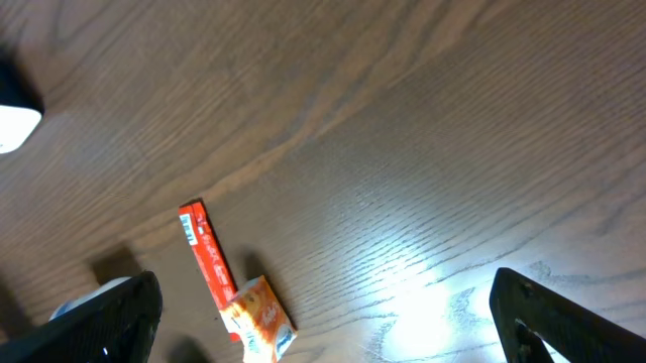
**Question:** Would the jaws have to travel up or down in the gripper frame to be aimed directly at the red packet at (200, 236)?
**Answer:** Down

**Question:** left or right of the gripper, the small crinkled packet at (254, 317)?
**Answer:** Left

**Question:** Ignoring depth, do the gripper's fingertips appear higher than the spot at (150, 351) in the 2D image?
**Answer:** Yes

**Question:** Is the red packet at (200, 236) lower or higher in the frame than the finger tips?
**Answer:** Higher

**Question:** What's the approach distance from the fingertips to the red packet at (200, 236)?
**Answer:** 21.0 centimetres

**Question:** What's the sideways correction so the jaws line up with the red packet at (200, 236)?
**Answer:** 12.5 centimetres left

